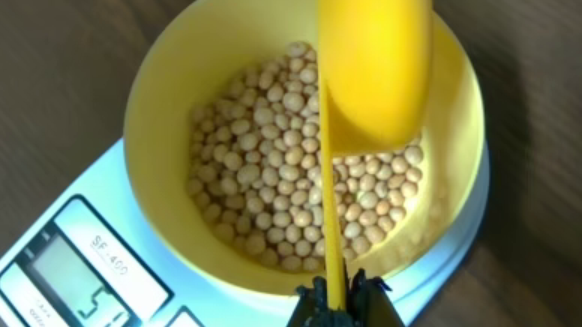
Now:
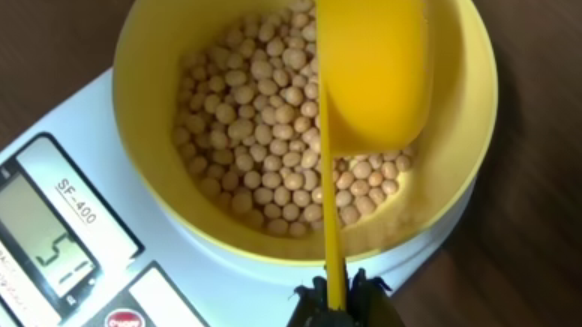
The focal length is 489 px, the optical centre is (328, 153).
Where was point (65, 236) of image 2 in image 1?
[102, 289]
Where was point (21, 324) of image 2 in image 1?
out of view
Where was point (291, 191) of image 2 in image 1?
[302, 228]
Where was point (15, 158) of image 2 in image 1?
[53, 220]
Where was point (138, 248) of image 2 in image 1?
[168, 294]
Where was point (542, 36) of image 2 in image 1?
[543, 46]
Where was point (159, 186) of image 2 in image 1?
[173, 237]
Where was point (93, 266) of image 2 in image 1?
[129, 315]
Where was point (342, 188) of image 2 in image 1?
[351, 219]
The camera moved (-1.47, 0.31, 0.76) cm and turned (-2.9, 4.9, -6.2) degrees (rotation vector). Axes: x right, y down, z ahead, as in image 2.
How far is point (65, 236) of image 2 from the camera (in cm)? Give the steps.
In image 1: (102, 289)
Lens distortion: small
Without the rotation = (102, 289) rotated by (2.9, -4.9, 6.2) degrees = (39, 240)
Shift in x = 39 - 65 = -26 px
Pixels from centre = 39 - 328 = -289 px
Depth = (focal length * move right - pixels from centre * move ahead) / shift = (489 * (-1.47) - (-289) * 0.76) / (-26) = (-718.83 - (-219.64)) / (-26) = -499.19 / (-26) = 19.2 cm
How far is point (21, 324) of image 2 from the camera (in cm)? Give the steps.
In image 1: out of view, so can't triangulate
Depth: about 18.5 cm
